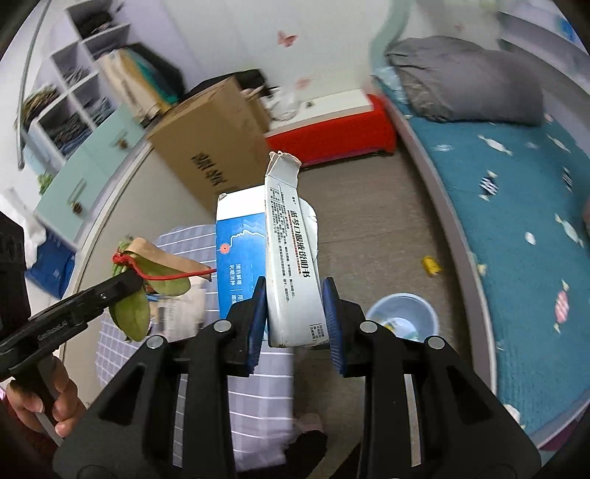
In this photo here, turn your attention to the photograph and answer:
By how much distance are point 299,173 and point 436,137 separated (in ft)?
3.23

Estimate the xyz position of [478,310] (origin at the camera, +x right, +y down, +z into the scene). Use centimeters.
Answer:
(50.6, 23.3, 45.4)

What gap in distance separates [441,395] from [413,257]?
1067 mm

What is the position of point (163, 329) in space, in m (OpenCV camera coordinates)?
(-0.243, 0.186, 0.332)

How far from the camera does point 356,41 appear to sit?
3.448ft

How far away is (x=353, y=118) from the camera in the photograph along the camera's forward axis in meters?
1.19

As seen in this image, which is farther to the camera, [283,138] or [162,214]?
[283,138]

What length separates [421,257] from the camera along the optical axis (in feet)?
3.15

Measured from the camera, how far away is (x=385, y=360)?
0.198 feet

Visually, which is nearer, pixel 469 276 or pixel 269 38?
pixel 469 276

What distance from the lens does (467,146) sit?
70.5 centimetres

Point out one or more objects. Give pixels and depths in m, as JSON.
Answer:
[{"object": "flattened blue-and-white cardboard medicine box", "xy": [284, 254], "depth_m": 0.129}, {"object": "pale blue plastic bin", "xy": [403, 316], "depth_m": 0.799}, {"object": "small yellow scrap", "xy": [430, 265], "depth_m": 0.886}]

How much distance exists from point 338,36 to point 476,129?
98.8cm

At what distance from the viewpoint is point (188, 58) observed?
1.08m

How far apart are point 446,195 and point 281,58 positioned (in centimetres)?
128.5

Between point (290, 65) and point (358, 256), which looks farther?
point (290, 65)

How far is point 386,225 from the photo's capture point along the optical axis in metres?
1.13

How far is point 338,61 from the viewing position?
3.895 feet
